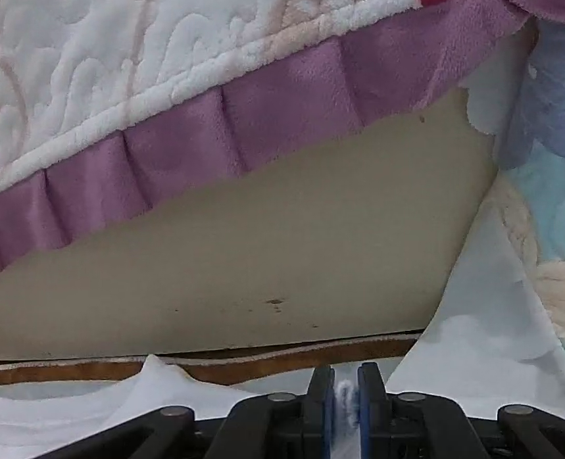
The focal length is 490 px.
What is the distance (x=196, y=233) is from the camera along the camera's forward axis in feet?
0.956

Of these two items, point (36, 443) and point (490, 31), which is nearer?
point (490, 31)

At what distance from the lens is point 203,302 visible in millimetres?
317

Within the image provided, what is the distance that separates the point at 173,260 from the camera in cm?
30.2

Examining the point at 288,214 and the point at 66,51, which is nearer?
the point at 66,51

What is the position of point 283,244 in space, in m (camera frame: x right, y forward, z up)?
(0.001, 0.293, -0.009)

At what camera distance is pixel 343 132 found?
0.681ft

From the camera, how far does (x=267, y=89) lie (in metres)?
0.210

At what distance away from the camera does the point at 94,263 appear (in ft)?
0.997

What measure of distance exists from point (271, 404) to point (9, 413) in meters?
0.298

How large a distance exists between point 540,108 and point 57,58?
0.248 meters

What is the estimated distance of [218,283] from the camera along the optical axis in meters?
0.310

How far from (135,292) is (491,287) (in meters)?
0.225

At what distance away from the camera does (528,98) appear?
218mm

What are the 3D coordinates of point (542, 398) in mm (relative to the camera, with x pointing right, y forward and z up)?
(142, 232, -93)

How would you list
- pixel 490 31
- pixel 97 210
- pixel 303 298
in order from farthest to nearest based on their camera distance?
pixel 303 298, pixel 97 210, pixel 490 31

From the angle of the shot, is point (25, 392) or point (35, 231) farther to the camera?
point (25, 392)

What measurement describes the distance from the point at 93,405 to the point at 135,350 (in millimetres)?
53

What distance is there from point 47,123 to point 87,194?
47 mm

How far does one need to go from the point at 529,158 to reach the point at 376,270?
0.382 ft

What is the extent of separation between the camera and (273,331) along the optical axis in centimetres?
32.7

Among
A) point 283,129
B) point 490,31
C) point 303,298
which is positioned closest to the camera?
point 490,31

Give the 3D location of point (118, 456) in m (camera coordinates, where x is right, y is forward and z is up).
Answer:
(-0.031, 0.078, -0.039)
